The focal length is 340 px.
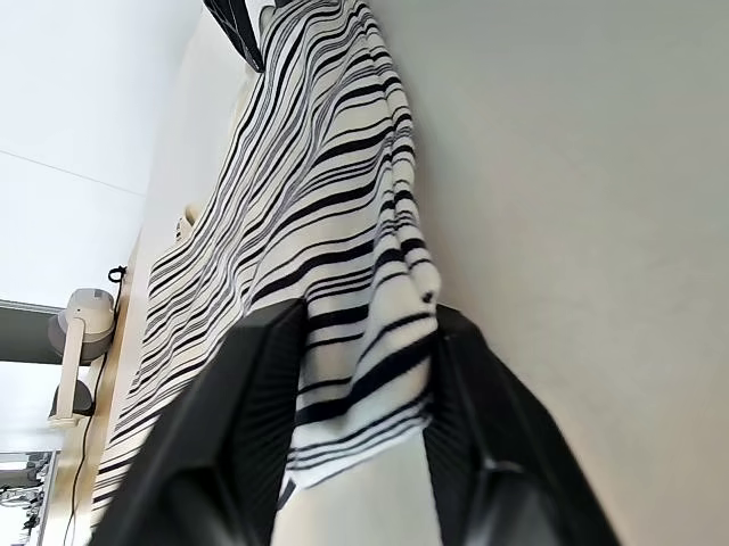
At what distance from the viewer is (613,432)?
0.073 metres

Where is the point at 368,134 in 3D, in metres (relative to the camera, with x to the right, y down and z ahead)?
(0.001, -0.060, 0.133)

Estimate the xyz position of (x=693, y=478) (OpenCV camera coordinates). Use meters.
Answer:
(0.061, 0.035, 0.063)

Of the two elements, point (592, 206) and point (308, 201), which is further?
point (308, 201)

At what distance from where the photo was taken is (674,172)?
0.075m

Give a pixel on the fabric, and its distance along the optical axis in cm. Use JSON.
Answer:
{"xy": [343, 251], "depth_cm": 11.3}

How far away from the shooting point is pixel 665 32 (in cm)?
8.1

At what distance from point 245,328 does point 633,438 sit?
0.274 feet

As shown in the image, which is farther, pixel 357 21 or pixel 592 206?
pixel 357 21

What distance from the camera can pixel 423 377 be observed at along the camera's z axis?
0.070 metres

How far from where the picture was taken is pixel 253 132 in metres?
0.229

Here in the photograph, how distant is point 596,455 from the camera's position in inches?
2.94

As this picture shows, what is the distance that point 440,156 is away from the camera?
0.387ft

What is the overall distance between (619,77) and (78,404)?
3.091ft

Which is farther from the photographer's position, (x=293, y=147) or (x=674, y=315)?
(x=293, y=147)

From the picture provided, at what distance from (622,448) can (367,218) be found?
89 millimetres

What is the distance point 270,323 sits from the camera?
7.2 cm

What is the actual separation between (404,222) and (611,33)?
7.3 cm
